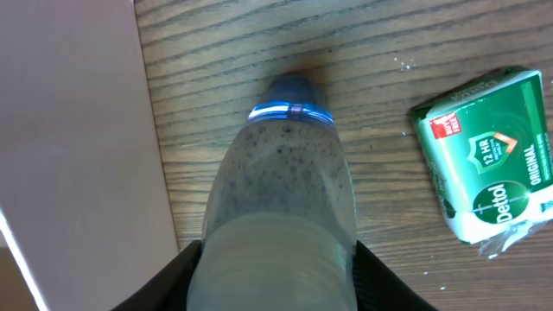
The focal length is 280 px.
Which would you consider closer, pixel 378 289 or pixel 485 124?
pixel 378 289

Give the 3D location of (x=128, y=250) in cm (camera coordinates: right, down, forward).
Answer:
(-7.9, 5.2, 15.1)

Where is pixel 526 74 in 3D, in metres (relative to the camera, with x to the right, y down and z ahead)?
(0.121, -0.038, 0.133)

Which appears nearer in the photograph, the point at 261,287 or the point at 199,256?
the point at 261,287

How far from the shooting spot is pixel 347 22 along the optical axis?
0.152 m

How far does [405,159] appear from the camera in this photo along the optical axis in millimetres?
179

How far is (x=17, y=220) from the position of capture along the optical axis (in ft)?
0.297

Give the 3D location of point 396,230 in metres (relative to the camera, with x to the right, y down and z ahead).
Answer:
(0.087, 0.054, 0.199)

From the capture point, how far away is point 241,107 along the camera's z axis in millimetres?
174

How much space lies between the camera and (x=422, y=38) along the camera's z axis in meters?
0.152

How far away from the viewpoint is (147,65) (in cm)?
16.8

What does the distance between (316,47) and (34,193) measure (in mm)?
144

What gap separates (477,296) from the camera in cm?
21.7

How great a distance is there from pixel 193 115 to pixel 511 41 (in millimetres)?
184

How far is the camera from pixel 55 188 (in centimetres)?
10.4

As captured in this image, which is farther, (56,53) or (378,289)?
(56,53)

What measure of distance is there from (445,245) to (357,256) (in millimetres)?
163

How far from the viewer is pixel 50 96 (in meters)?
0.101

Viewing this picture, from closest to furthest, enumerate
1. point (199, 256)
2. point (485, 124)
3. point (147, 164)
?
1. point (199, 256)
2. point (485, 124)
3. point (147, 164)

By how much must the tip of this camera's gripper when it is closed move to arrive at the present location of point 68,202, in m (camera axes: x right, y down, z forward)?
(-0.081, -0.016, 0.016)

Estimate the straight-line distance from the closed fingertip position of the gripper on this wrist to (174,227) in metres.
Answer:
0.143

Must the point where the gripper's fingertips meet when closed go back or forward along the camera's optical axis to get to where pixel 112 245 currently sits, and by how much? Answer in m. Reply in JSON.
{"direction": "forward", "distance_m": 0.043}

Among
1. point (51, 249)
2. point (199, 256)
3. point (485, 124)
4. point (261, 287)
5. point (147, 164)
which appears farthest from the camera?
point (147, 164)

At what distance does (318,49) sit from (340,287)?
13.0cm

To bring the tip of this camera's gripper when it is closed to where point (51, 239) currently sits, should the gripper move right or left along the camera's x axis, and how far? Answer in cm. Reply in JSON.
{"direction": "left", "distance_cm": 8.2}

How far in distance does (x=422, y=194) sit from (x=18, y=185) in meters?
0.208

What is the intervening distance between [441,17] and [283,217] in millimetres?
145
